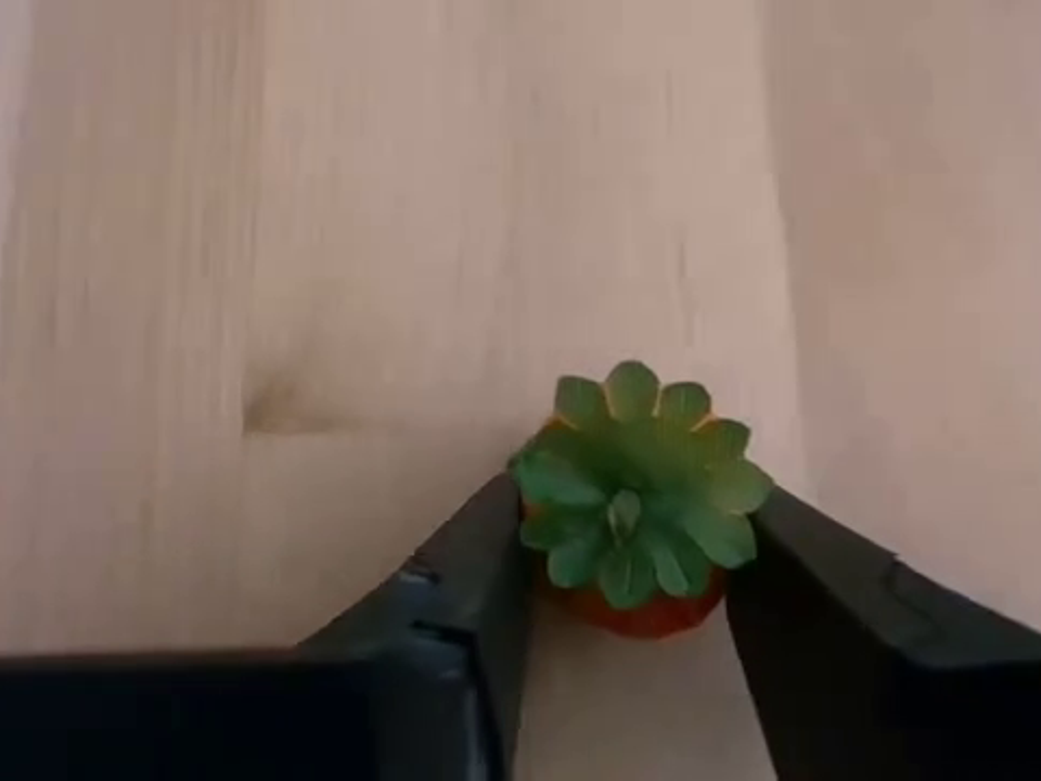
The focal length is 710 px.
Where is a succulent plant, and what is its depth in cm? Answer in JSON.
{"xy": [643, 487], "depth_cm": 8.5}
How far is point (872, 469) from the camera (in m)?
0.115
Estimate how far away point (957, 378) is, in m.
0.118
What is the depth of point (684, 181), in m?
0.127
